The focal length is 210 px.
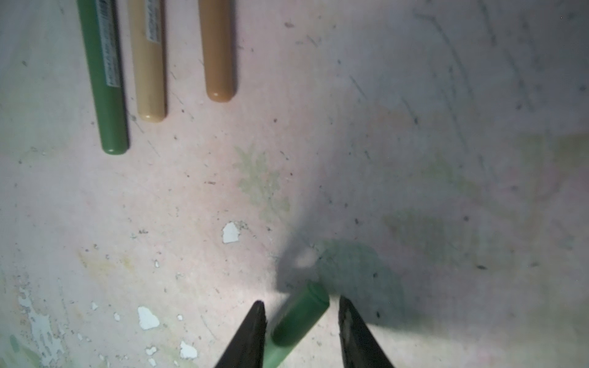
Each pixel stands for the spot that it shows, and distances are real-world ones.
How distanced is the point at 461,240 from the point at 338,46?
80 mm

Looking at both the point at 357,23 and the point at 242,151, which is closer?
the point at 357,23

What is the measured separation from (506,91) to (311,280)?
0.096m

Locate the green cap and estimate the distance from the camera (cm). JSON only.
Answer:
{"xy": [299, 318], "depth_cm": 8.7}

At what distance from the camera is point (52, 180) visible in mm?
136

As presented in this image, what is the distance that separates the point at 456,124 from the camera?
0.227 feet

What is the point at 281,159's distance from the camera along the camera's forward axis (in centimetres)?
8.9

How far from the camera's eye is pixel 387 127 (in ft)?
0.246

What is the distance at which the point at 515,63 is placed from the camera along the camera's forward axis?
0.062 meters

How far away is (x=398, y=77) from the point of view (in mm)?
71

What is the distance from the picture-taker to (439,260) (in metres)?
0.080

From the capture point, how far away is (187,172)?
10.4cm

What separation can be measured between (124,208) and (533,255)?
19.3 centimetres

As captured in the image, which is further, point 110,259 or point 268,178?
point 110,259

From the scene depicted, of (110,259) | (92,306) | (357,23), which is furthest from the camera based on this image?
(92,306)

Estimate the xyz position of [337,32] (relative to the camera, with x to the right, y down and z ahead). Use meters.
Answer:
(0.013, -0.053, 0.072)

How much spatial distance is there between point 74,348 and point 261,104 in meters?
0.267

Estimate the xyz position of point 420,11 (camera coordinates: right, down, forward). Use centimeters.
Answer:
(3.8, -5.3, 6.5)
